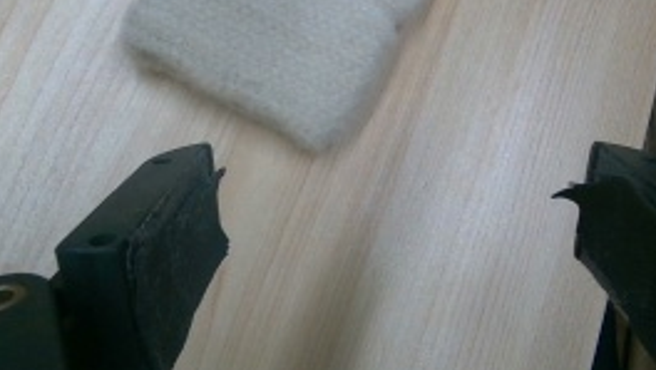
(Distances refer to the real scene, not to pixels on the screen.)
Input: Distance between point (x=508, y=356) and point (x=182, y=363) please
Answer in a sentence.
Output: Between point (x=508, y=356) and point (x=182, y=363), the distance is 10.2 cm.
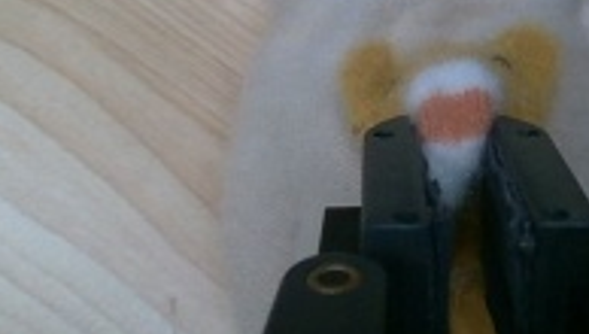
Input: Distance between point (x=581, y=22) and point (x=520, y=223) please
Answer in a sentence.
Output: Between point (x=581, y=22) and point (x=520, y=223), the distance is 9.9 cm.
